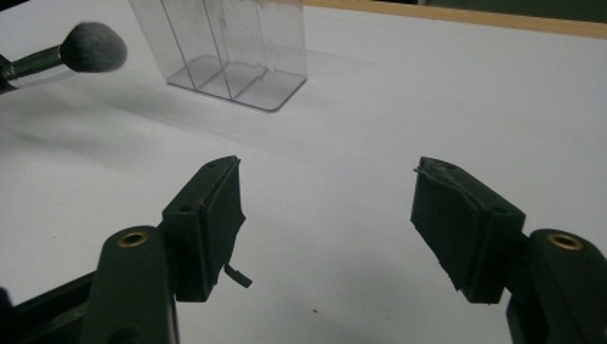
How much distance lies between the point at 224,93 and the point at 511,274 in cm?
23.7

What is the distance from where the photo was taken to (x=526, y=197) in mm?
183

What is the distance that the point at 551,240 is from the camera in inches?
2.54

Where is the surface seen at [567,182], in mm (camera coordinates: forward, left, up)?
(188, -161, -7)

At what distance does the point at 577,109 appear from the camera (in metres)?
0.233

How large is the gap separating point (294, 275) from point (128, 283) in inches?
4.42

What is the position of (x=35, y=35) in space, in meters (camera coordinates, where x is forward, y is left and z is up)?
(0.393, 0.340, 0.173)

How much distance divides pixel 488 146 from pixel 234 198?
0.191 meters

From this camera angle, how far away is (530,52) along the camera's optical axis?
289 mm

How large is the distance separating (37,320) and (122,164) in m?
0.184

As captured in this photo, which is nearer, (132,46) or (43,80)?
(43,80)

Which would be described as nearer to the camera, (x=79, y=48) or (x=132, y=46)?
(x=79, y=48)

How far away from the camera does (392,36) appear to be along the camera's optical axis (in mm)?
325

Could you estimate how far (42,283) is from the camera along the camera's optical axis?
0.166 metres

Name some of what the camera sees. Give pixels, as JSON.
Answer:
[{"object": "clear compartment organizer", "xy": [231, 59]}]

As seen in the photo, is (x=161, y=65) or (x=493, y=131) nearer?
(x=493, y=131)

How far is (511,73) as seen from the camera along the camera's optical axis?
10.54 inches

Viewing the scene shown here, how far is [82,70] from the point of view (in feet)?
0.688
